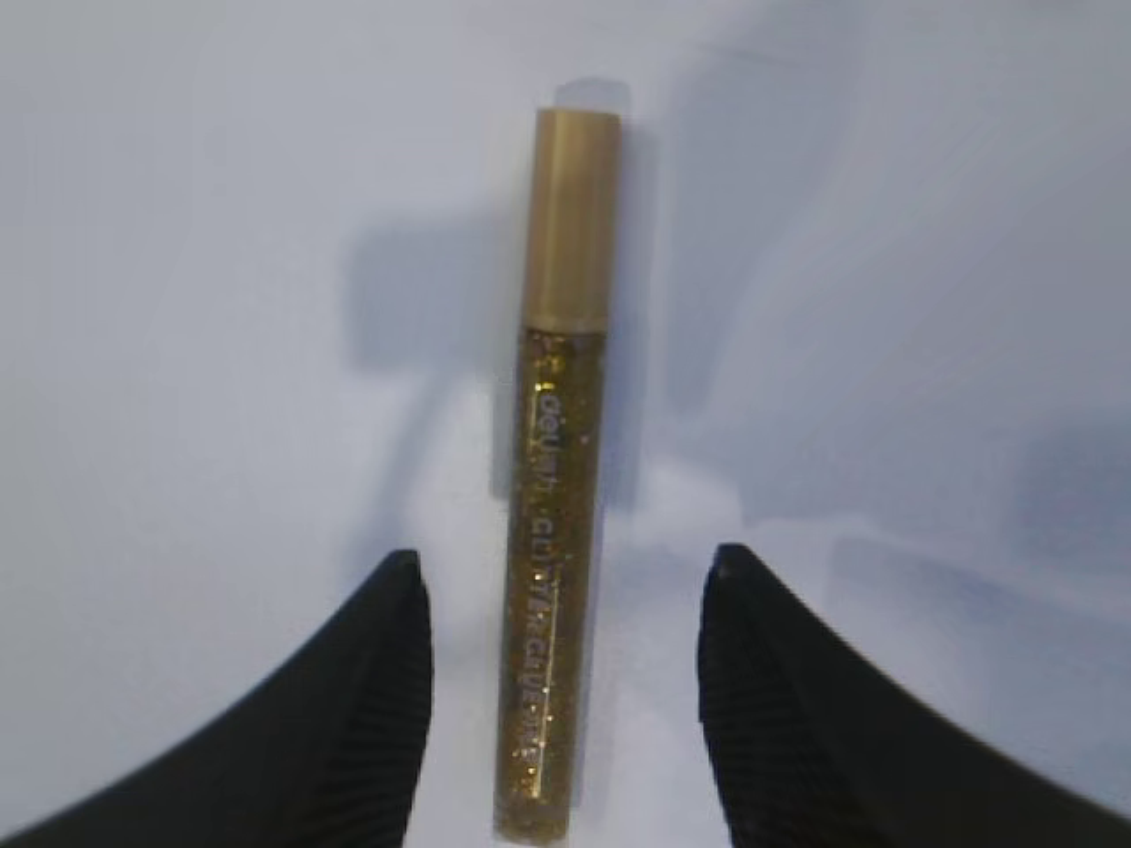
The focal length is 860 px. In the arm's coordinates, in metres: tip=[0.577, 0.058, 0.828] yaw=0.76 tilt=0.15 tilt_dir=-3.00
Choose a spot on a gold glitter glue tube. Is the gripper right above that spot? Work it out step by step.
Gold glitter glue tube: pixel (557, 532)
Going straight down, the gripper lands at: (571, 518)
Offset right in the image ~ -0.002 m
Offset up in the image ~ -0.002 m
Image right, in the arm's axes = (cos(yaw), sin(yaw)) = (cos(0.76), sin(0.76)) = (0.725, 0.689)
Image up, in the arm's axes = (-sin(yaw), cos(yaw)) = (-0.689, 0.725)
Move = offset right * image right + offset up * image up = -0.002 * (0.725, 0.689) + (-0.002) * (-0.689, 0.725) = (0.000, -0.003) m
New position = tip + move = (0.577, 0.058) + (0.000, -0.003) = (0.577, 0.055) m
Length of the move = sqrt(0.000**2 + (-0.003)**2) = 0.003 m
Lined up (within 0.02 m)? 0.003 < 0.02, so yes
